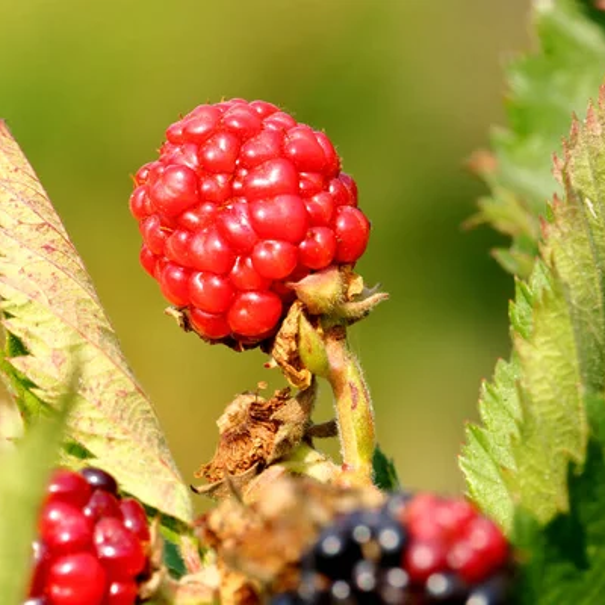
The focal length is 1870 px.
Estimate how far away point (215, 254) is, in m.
0.141
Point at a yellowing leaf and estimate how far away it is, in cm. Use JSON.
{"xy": [70, 333], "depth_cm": 13.9}
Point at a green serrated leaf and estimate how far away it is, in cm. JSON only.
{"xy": [561, 316], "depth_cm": 12.3}
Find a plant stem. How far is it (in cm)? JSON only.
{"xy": [351, 406], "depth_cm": 13.8}
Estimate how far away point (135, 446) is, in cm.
13.5
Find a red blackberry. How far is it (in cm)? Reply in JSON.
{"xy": [242, 217], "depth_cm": 14.1}
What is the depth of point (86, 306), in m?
0.140
